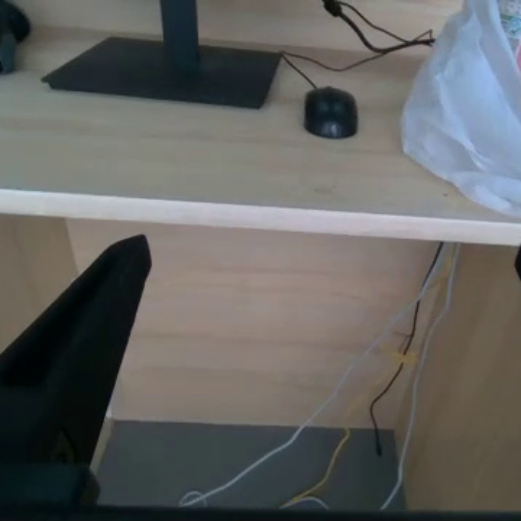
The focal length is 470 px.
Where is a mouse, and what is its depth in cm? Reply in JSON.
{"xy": [329, 102], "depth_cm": 44.1}
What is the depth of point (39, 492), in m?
0.062
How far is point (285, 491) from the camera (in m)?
1.120
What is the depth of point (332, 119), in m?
0.434
